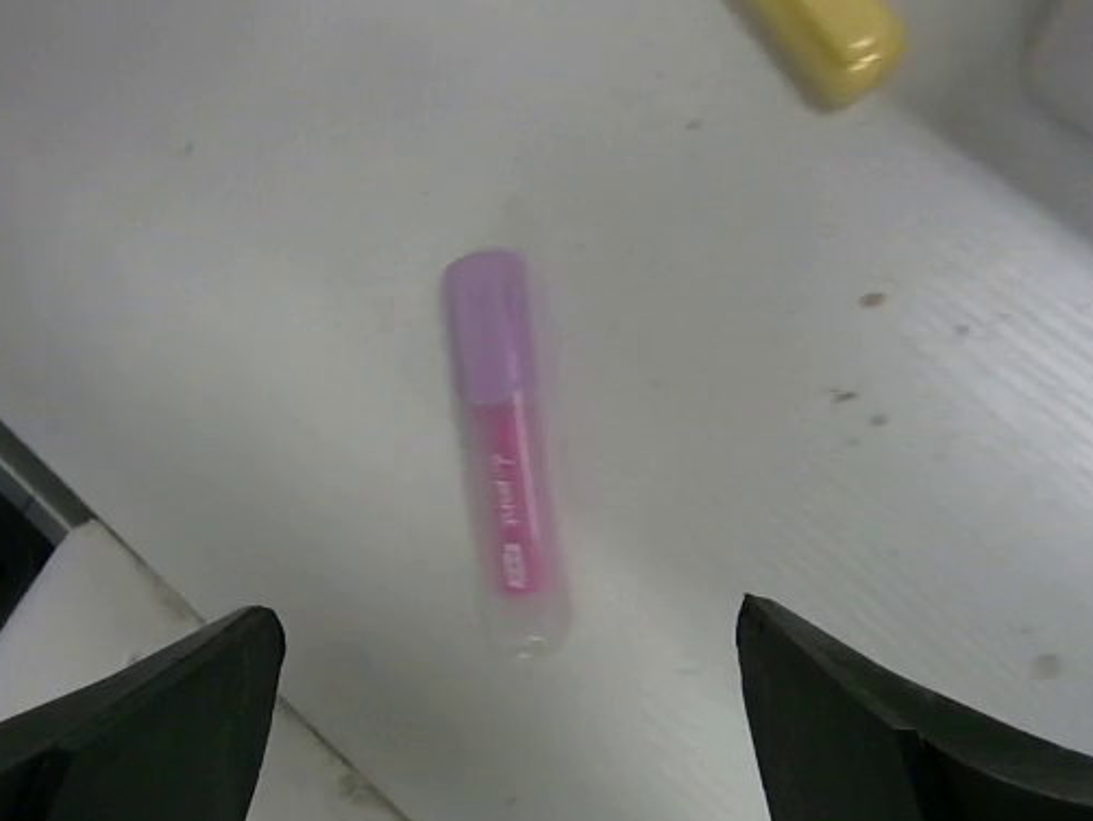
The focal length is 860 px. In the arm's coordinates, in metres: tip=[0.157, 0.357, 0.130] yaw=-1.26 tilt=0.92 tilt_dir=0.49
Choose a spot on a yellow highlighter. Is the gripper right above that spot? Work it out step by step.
Yellow highlighter: at (841, 35)
Where the gripper would land: (603, 584)
Offset right in the picture ~ 0.067 m
Offset up in the picture ~ 0.141 m
Picture right, in the arm's axes = (cos(yaw), sin(yaw)) = (cos(-1.26), sin(-1.26)) = (0.306, -0.952)
Picture up, in the arm's axes = (-sin(yaw), cos(yaw)) = (0.952, 0.306)
Move = offset right * picture right + offset up * picture up = 0.067 * (0.306, -0.952) + 0.141 * (0.952, 0.306) = (0.155, -0.021) m
Goal = tip + move = (0.157, 0.357) + (0.155, -0.021) = (0.312, 0.336) m
Length of the move = sqrt(0.155**2 + (-0.021)**2) = 0.156 m
Lined up (within 0.02 m)? 0.156 >= 0.02, so no
